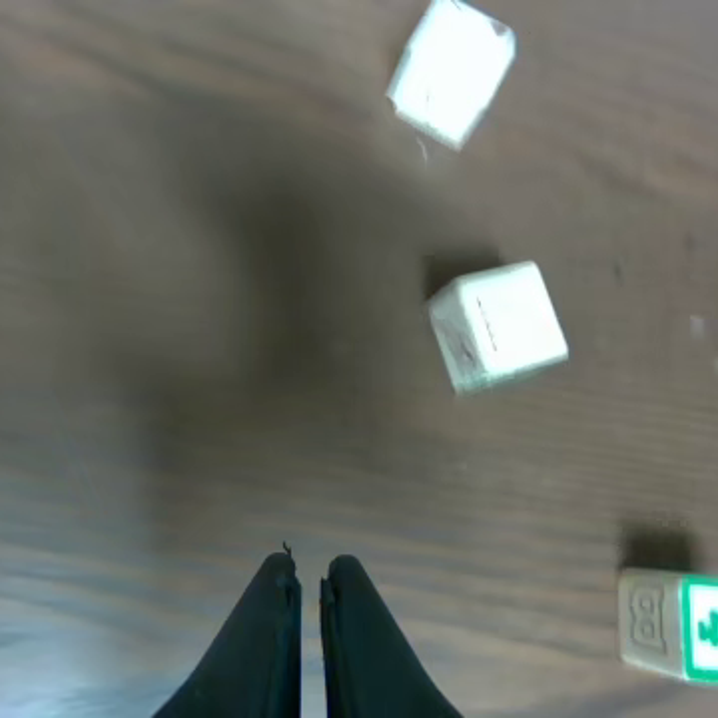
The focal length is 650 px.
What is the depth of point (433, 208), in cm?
24.1
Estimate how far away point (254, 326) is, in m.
0.217
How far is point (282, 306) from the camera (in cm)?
22.1
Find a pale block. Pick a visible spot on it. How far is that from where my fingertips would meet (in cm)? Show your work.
Where the fingertips would meet: pixel (305, 589), depth ≈ 9.5 cm
Pale block: pixel (495, 322), depth ≈ 20.0 cm
Forward = object depth − fingertip depth = 20.0 − 9.5 = 10.5 cm
Right of the fingertips ≈ 5.7 cm
Down from the fingertips ≈ -4.6 cm
Distance = √(forward² + right² + down²) = √(10.5² + 5.7² + (-4.6)²) = 12.8 cm
